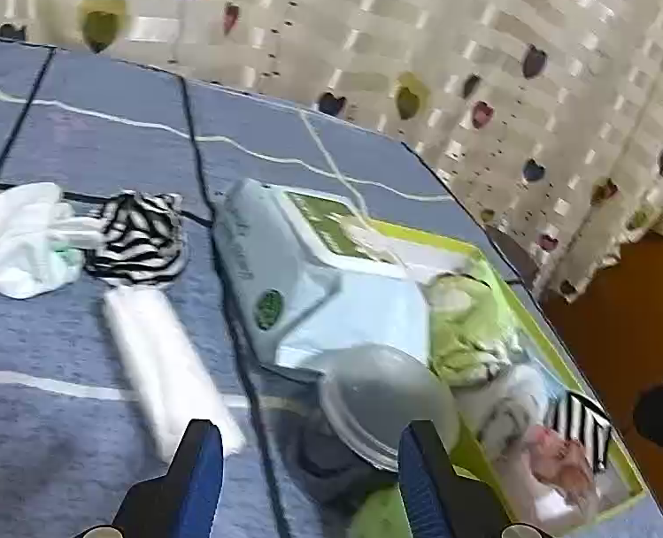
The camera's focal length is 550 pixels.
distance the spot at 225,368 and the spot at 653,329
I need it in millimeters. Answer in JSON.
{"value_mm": 1043}
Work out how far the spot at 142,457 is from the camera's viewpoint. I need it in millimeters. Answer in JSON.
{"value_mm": 227}
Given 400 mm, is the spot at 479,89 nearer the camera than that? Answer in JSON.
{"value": false}
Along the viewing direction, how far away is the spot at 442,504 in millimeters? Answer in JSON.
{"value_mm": 87}
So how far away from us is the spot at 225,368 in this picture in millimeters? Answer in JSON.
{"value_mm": 293}
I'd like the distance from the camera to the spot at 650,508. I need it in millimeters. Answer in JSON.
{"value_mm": 363}
